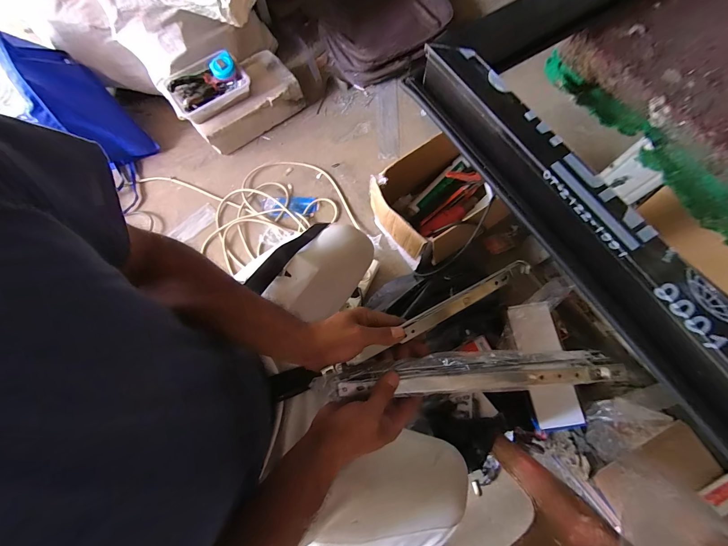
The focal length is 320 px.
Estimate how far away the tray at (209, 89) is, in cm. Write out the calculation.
Edge pixels: (174, 109), (242, 68)
Actual size ≈ 23.4 cm
Size in the image = √((242 − 174)² + (109 − 68)²) = 79 px
Depth = focal length × actual size / size in the image = 320 × 23.4 / 79 = 94.8 cm
